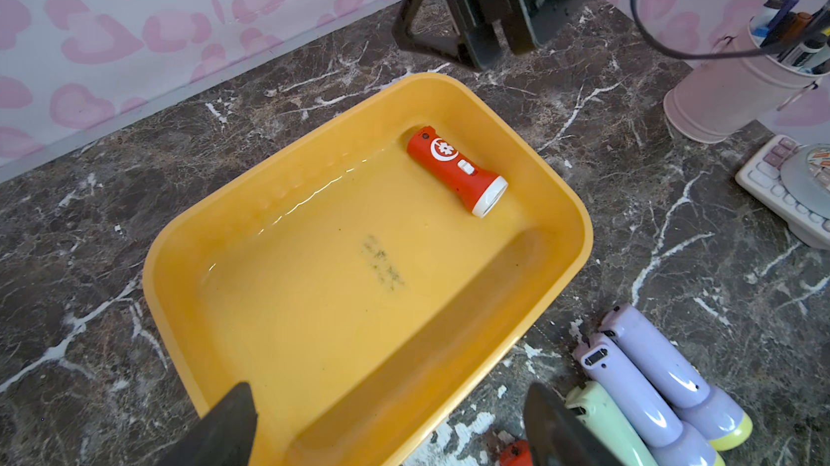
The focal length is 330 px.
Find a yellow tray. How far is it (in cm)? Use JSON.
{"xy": [331, 286], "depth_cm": 33.7}
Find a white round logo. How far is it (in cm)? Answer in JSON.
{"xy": [444, 152], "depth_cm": 37.1}
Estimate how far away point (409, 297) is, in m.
0.339
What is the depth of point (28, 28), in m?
0.317
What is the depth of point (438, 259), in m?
0.356
